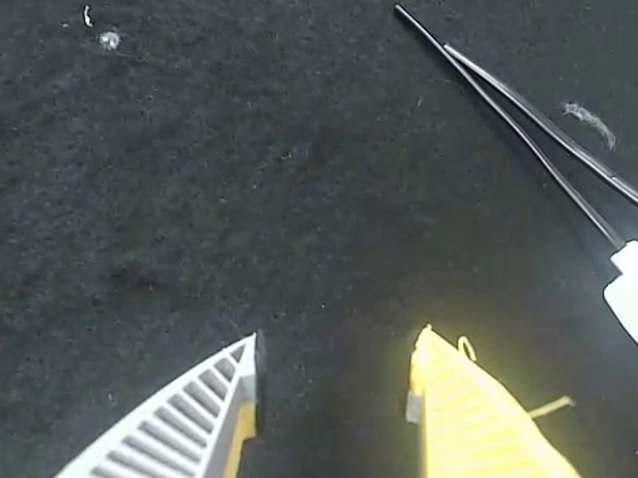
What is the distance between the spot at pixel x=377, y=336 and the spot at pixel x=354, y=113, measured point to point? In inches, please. 3.3 in
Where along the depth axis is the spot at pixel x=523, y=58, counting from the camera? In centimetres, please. 26.0 cm
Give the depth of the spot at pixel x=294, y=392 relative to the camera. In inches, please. 6.9 in
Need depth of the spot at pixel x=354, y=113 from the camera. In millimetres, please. 223 mm
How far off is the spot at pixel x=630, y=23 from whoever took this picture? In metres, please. 0.291 m
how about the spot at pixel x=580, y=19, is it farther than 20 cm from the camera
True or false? true
